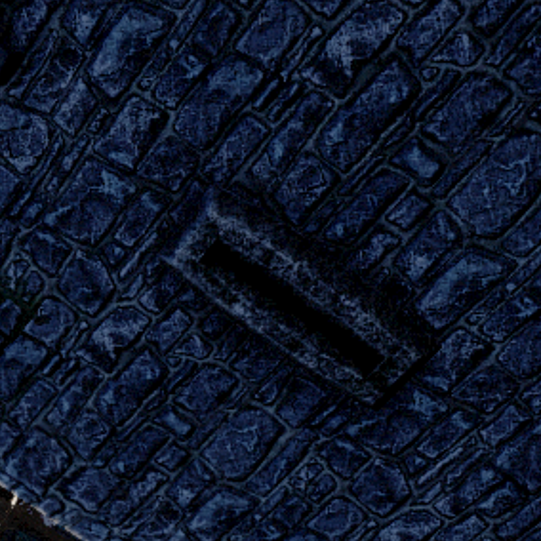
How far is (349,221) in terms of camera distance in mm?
5491

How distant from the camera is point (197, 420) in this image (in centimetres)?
635

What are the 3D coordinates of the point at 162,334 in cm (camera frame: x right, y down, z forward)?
(-108, 61, 598)

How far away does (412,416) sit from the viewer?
20.5 feet

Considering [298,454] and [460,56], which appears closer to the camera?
[460,56]

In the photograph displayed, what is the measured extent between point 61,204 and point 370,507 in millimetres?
4365

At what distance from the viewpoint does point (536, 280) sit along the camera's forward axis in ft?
18.6

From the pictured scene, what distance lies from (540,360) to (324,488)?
2423 mm

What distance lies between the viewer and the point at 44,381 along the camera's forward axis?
246 inches

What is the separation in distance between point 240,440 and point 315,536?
137cm

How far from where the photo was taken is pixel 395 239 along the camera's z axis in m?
5.54

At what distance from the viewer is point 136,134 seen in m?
5.21

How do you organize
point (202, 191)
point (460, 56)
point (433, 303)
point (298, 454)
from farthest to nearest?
point (298, 454) → point (433, 303) → point (202, 191) → point (460, 56)

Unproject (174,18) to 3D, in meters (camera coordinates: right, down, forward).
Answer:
(-0.80, -2.10, 4.83)

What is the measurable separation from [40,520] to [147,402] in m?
30.6

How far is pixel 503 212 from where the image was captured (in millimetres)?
5432

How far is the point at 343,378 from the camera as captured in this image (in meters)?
5.83

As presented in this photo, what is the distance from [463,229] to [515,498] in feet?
9.31

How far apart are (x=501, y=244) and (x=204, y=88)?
2860 mm

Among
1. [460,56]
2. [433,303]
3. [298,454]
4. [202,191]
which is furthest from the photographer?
[298,454]

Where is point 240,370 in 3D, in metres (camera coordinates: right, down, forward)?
(-0.32, 0.96, 6.11)

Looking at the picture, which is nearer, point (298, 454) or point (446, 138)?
point (446, 138)
